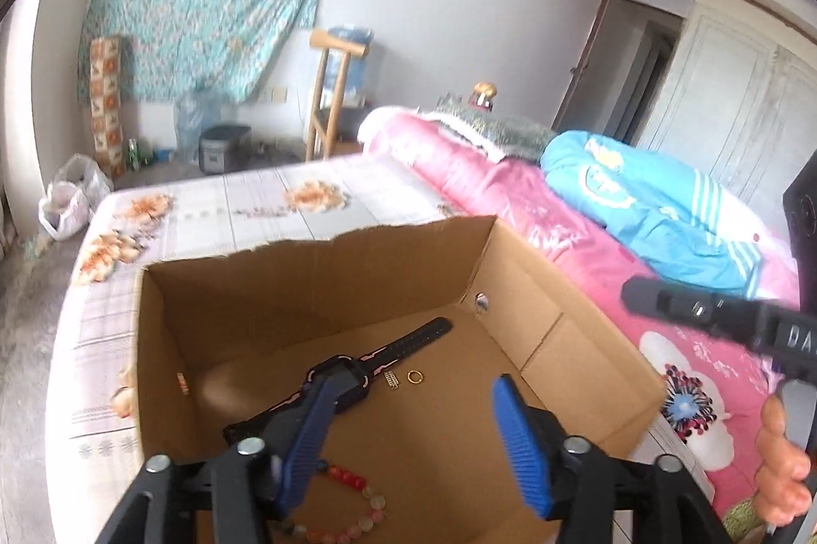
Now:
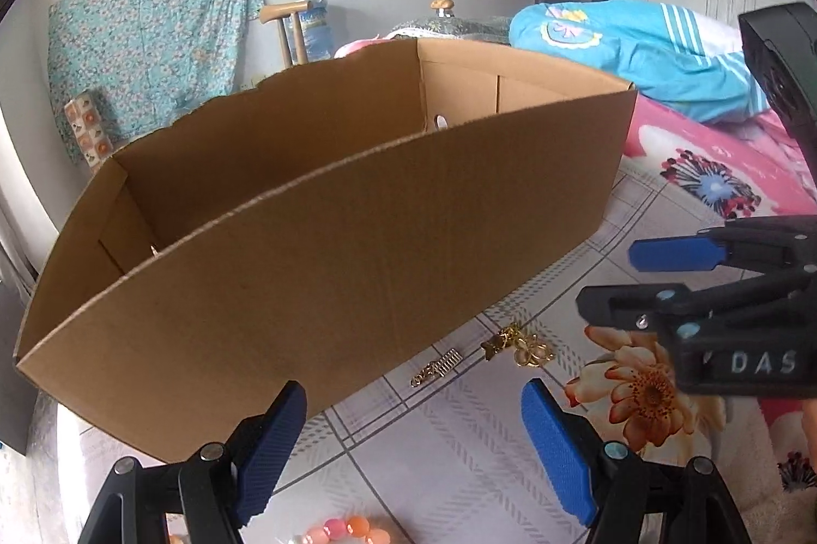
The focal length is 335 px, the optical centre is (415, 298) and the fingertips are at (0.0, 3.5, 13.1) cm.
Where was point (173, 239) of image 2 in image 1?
[200, 368]
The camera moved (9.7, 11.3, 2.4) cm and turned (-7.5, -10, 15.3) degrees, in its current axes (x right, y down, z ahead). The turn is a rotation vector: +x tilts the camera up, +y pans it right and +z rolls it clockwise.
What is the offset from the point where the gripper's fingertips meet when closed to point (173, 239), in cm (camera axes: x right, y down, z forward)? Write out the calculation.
Same point in image 1: (200, 368)
Lens distortion: too large to triangulate
Estimated depth ≈ 24.2 cm
Right of the camera ≈ -21.9 cm
Down from the camera ≈ -5.4 cm
From the fingertips = (right, down, depth) - fingertips = (-21.9, -5.4, 24.2) - (0.0, 3.5, 13.1) = (-21.9, -8.9, 11.1) cm
Between the fingers? no
